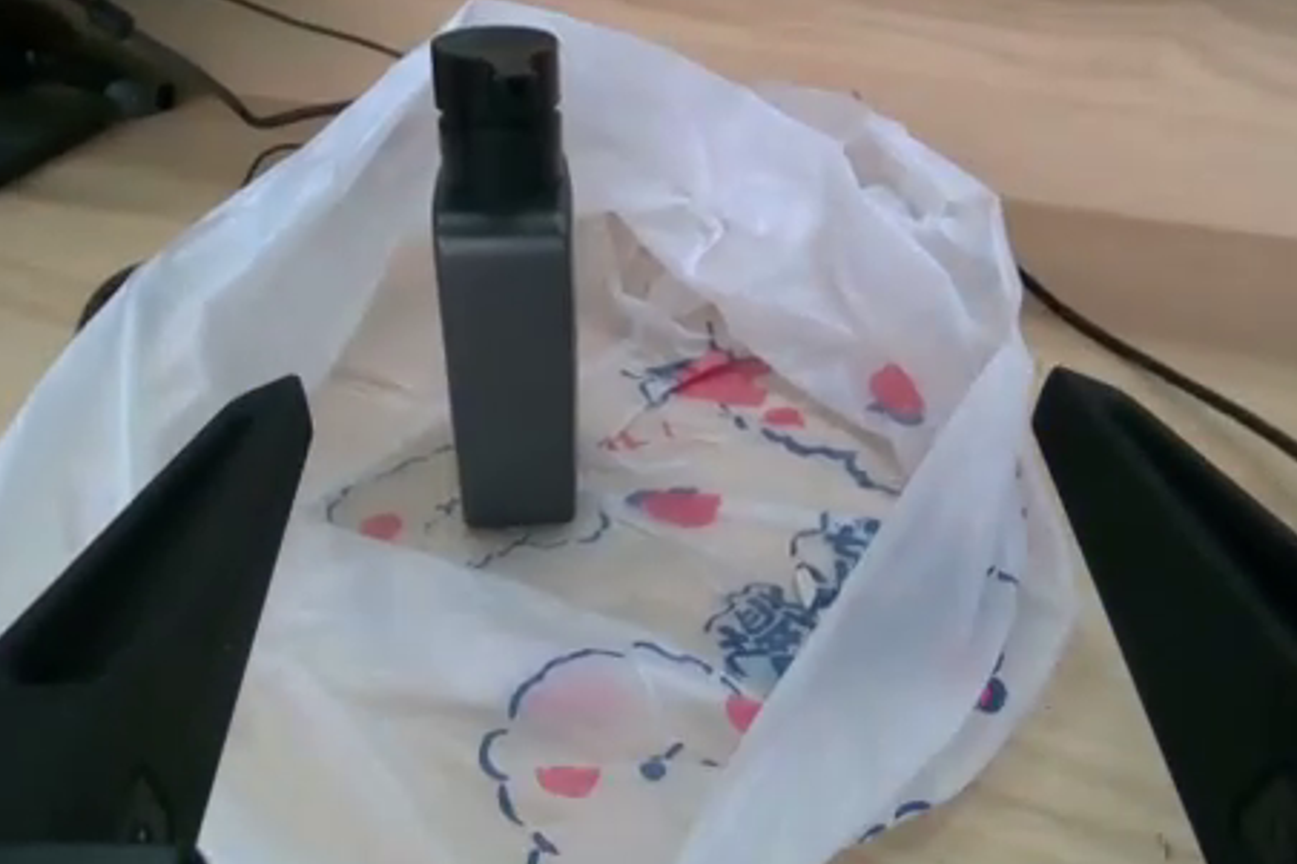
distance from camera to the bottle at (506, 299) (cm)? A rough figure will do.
approx. 24cm

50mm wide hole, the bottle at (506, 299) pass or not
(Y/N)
Y

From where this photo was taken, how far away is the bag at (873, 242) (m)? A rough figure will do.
approx. 0.34m

